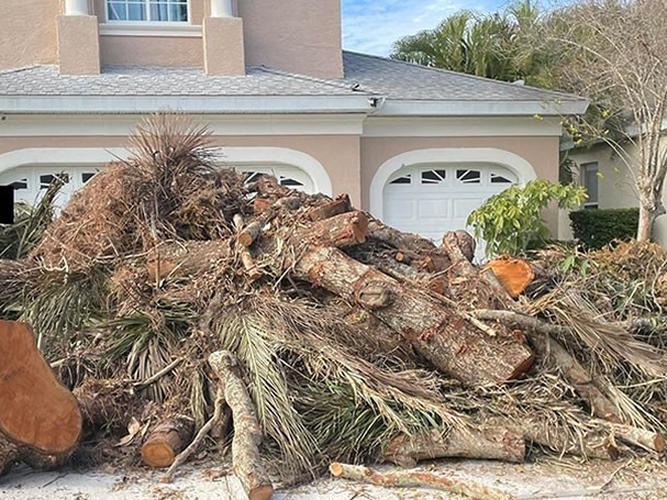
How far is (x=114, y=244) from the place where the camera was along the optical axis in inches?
240

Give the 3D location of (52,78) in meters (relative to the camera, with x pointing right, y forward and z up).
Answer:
(-5.16, 11.37, 3.15)

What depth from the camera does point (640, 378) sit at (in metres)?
4.87

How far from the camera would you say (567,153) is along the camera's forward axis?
55.9 feet

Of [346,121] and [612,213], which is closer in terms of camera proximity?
[346,121]

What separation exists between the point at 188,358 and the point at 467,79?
10686mm

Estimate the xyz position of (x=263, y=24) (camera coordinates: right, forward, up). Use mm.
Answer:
(-1506, 13282, 4822)

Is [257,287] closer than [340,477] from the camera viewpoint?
No

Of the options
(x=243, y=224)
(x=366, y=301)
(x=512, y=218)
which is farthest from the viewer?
(x=512, y=218)

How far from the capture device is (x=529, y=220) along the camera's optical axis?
34.7ft

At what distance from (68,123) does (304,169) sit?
415cm

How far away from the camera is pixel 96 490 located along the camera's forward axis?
4.02 m

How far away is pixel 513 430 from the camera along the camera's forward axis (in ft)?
14.5

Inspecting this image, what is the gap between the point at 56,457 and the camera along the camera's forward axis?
4.21 meters

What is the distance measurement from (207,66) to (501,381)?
384 inches

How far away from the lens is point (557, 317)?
484 cm

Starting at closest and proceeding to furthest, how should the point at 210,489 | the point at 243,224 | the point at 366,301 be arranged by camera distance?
the point at 210,489 < the point at 366,301 < the point at 243,224

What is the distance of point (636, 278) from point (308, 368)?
3743 millimetres

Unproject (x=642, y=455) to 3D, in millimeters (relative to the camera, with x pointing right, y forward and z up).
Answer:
(2177, 4389, -1449)

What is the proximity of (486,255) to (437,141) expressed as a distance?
2530mm

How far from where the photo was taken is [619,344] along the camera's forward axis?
4.81 metres

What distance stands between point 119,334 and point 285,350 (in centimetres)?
155

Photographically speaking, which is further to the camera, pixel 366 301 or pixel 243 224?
pixel 243 224
